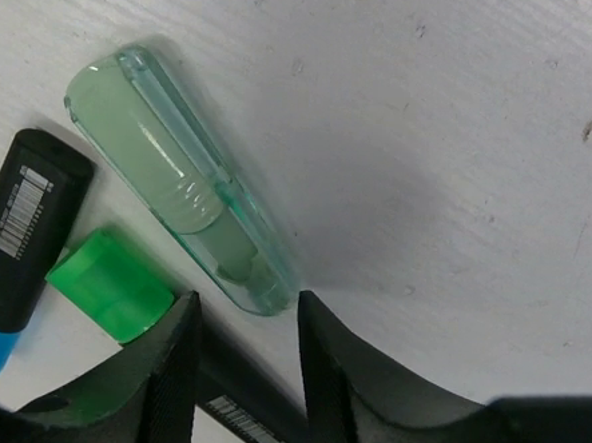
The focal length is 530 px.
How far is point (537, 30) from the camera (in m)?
0.109
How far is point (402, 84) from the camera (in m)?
0.121
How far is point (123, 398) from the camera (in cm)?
7.5
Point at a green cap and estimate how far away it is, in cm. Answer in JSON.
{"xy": [100, 278], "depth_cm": 15.8}
